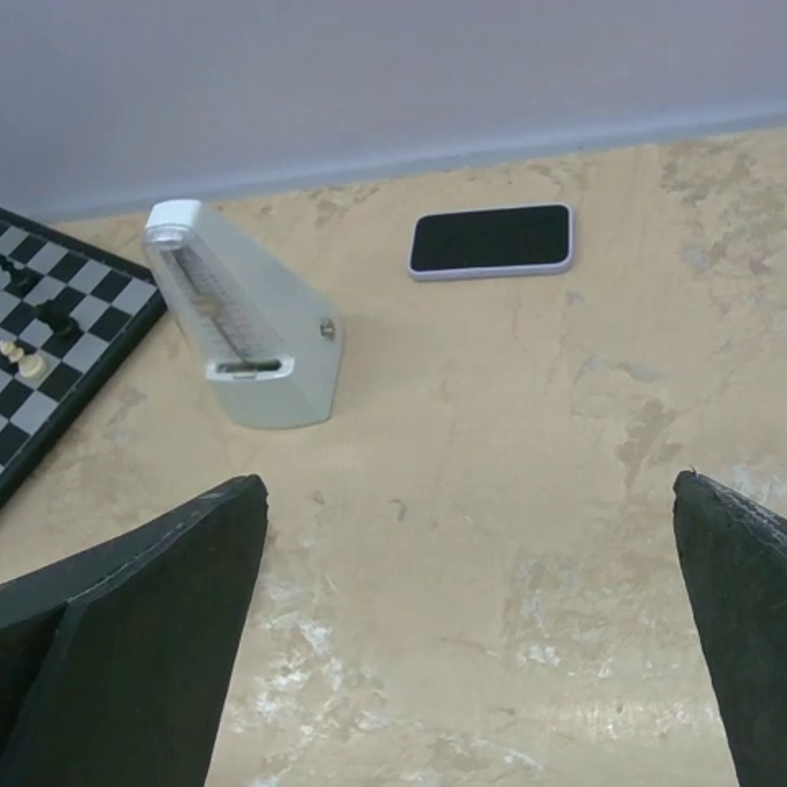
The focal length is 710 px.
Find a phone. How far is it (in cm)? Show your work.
Position in the image: (494, 241)
Edge pixels: (412, 246), (571, 237)
Size in the image = sqrt((571 - 412)**2 + (246 - 237)**2) = 159 px
Physical size ~ 14.8 cm
Depth = focal length * physical size / size in the image = 710 * 14.8 / 159 = 66.1 cm
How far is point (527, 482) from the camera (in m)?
0.54
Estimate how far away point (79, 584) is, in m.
0.09
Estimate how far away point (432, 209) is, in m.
0.70
